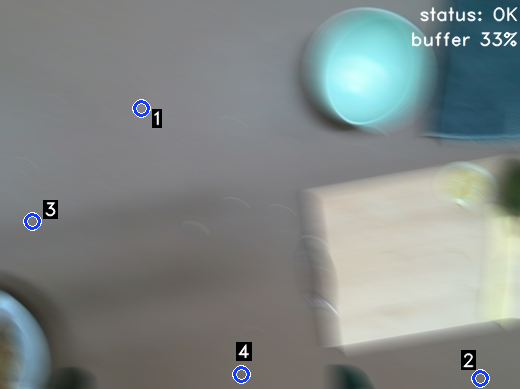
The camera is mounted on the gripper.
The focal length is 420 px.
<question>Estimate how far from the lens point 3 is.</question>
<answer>57.2 centimeters</answer>
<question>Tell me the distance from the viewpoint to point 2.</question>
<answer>63.2 centimeters</answer>
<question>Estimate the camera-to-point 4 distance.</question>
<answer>61.6 centimeters</answer>
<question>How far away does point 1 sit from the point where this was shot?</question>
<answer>55.9 centimeters</answer>
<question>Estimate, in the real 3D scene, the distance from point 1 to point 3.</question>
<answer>22.1 centimeters</answer>
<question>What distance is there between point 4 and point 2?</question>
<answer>36.4 centimeters</answer>
